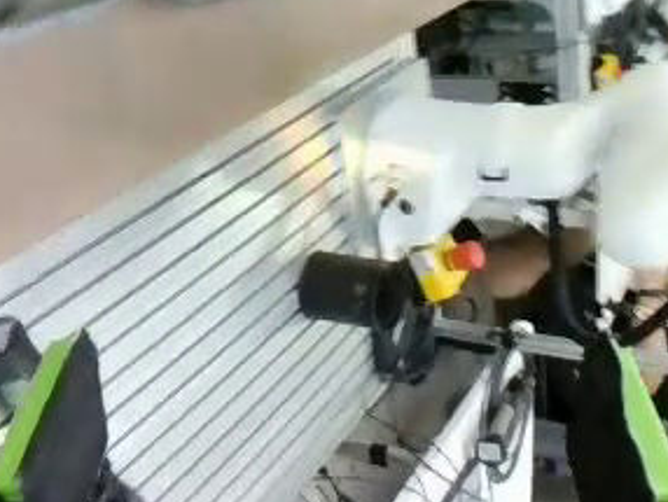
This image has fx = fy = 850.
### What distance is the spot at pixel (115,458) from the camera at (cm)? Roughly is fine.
72 cm.

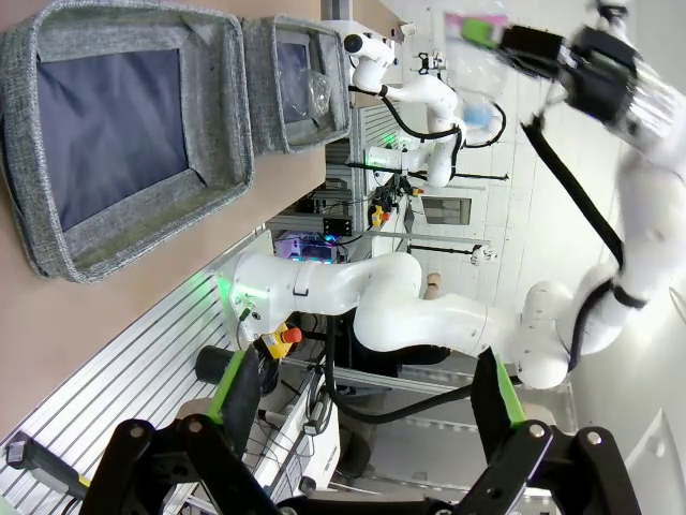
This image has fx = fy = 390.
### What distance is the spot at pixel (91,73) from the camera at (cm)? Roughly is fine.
28 cm.

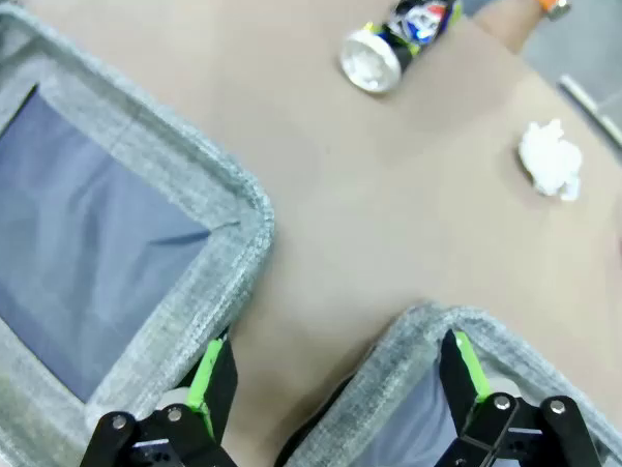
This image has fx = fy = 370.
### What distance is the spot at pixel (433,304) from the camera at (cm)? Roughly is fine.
25 cm.

